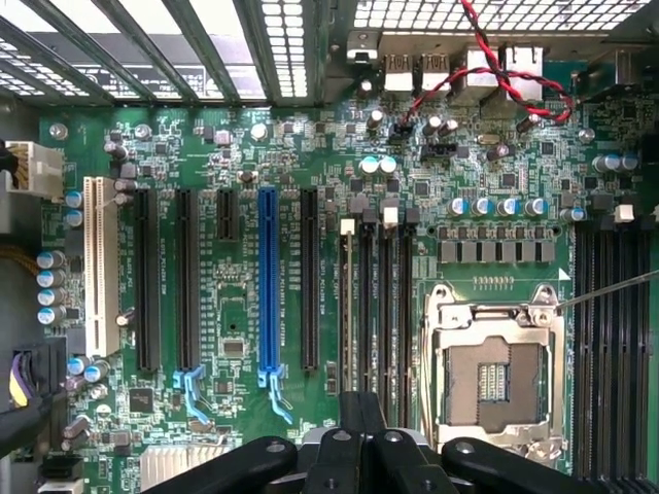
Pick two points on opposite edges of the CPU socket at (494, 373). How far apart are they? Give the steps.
Physical size ≈ 7.0 cm
Endpoints: (434, 374), (564, 373)
Size in pixels = √((564 − 434)² + (374 − 373)²) = 130 px
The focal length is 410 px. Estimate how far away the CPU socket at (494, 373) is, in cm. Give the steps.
Depth = focal length × physical size ÷ size in pixels = 410 × 7.0 ÷ 130 = 22.1 cm
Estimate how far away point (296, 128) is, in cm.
20.8
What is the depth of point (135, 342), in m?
0.201
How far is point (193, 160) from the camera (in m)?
0.206
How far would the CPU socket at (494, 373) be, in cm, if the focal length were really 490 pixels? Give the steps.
Depth = focal length × physical size ÷ size in pixels = 490 × 7.0 ÷ 130 = 26.4 cm
